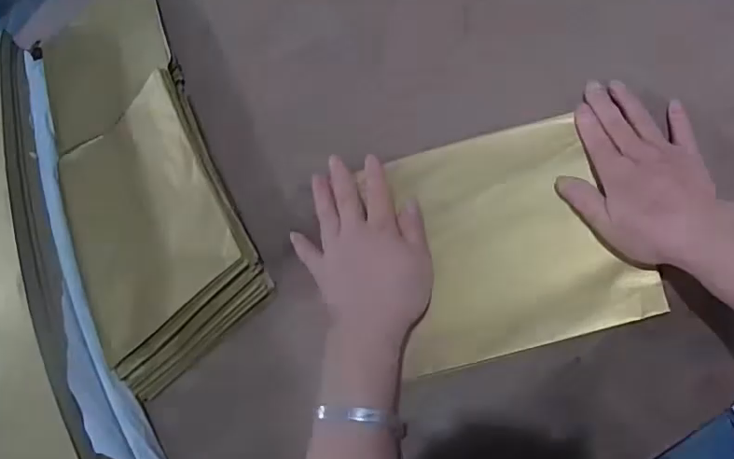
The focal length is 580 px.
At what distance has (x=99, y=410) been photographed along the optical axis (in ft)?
1.480

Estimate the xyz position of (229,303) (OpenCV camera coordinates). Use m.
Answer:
(-0.120, 0.059, 0.478)

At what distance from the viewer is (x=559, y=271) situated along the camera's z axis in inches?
15.48

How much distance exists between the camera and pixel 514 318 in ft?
1.297

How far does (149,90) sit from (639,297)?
51.5 cm

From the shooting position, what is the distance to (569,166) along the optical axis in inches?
16.33

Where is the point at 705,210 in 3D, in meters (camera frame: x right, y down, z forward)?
(0.224, -0.016, 0.336)

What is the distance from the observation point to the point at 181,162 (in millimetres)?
526

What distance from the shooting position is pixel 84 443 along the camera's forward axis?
0.419 meters

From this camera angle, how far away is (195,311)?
474 millimetres

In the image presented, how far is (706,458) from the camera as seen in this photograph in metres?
0.365

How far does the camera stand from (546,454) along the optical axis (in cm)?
37.0

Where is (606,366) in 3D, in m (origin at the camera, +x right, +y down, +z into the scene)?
(0.165, 0.097, 0.367)
